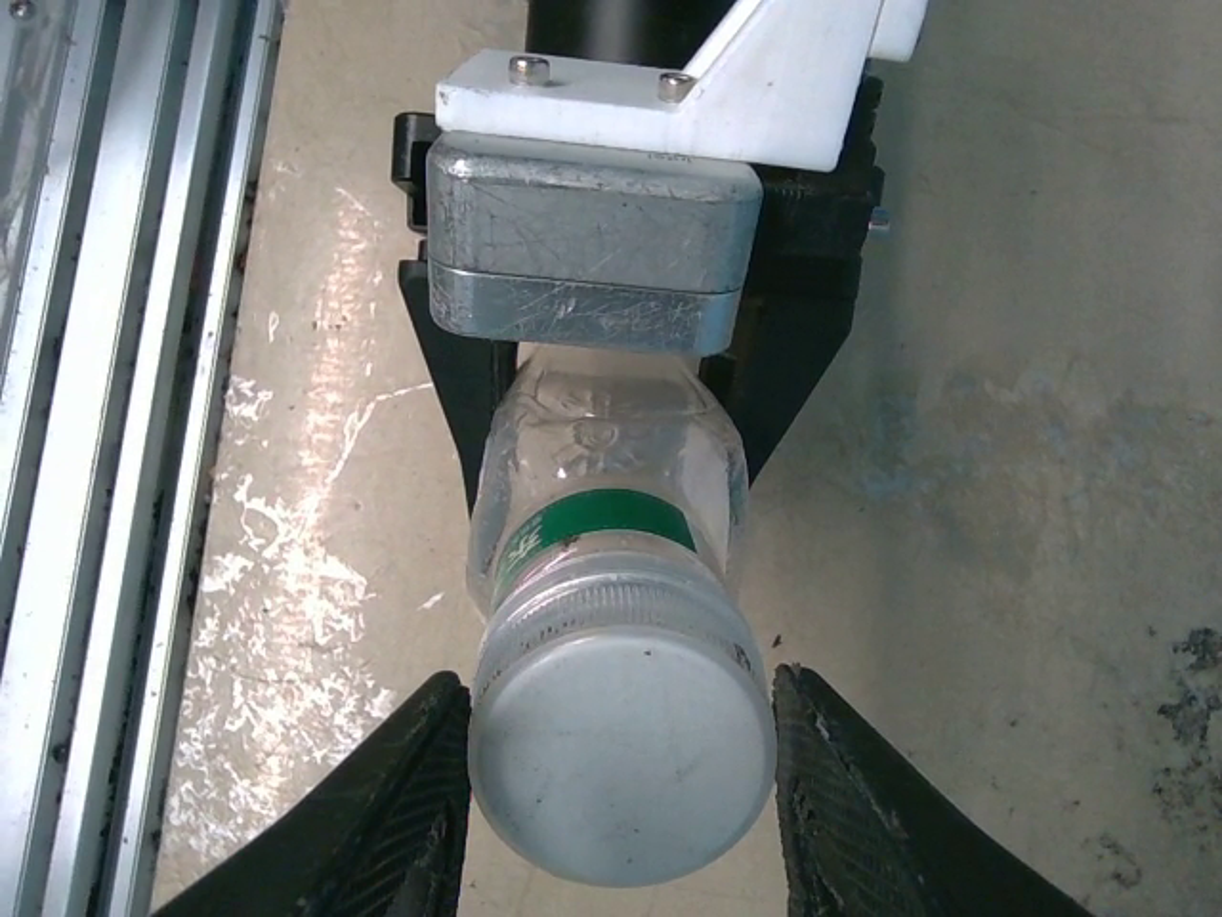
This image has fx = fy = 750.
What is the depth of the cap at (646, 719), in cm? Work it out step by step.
Real span ≈ 3.6 cm
Opposite edges: (474, 719), (772, 719)
Span in the image = 772 - 474 = 298 px
Depth = focal length · real span / span in the image = 750 · 3.6 / 298 = 9.1 cm
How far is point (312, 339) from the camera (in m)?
0.291
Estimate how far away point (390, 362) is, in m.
0.290
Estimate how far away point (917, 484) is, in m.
0.290
